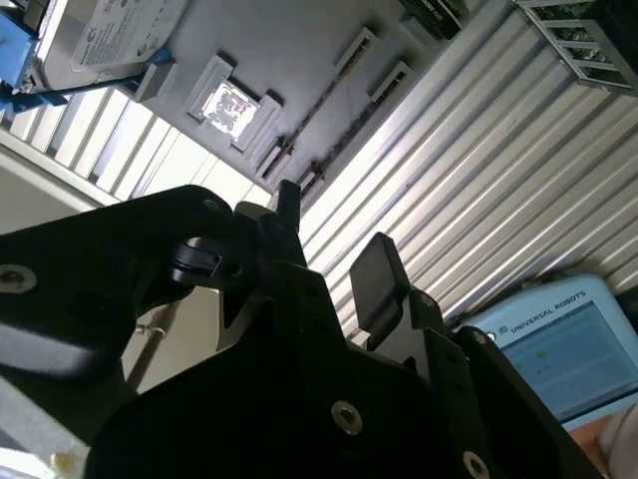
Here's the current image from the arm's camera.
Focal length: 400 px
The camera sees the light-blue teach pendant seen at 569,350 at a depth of 16.6 inches.
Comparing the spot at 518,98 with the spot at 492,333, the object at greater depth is the spot at 492,333.
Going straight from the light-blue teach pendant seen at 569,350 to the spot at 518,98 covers 10.9 inches.
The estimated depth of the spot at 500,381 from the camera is 3.7 inches.
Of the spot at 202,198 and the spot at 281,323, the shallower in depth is the spot at 281,323.
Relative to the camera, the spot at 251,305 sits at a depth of 3.8 inches.
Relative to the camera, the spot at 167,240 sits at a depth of 3.6 inches.
